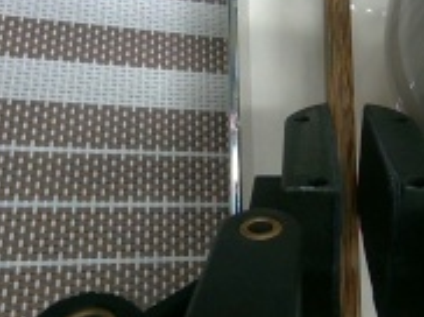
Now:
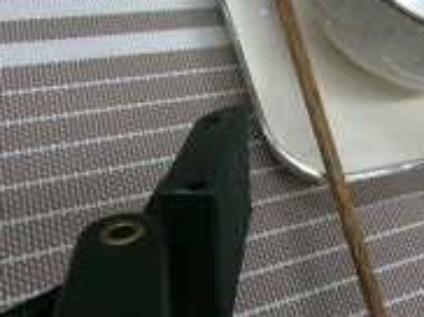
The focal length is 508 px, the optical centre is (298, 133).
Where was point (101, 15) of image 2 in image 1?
[18, 17]
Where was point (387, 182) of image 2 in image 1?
out of view
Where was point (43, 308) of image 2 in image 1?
on the gripper
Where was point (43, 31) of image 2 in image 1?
out of view
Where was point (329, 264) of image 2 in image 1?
out of view
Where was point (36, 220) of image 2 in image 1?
out of view
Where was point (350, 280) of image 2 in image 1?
out of view
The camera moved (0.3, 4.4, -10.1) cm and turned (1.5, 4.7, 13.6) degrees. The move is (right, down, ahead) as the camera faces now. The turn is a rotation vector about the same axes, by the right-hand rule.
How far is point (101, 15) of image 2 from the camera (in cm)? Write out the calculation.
Same point in image 1: (18, 17)
Lens distortion: small
With the camera's turn undone = (18, 17) rotated by (-1.5, -4.7, -13.6) degrees = (-57, 102)
Parallax in x = -57 - 101 = -158 px
Pixels from centre = -57 - 298 = -355 px
Depth = (focal length * move right - pixels from centre * move ahead) / parallax = (508 * 0.3 - (-355) * (-10.1)) / (-158) = (152.4 - 3585.5) / (-158) = -3433.1 / (-158) = 21.7 cm
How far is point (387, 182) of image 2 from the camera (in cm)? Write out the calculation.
Same point in image 1: out of view, so can't triangulate
Depth by eye: about 21.9 cm
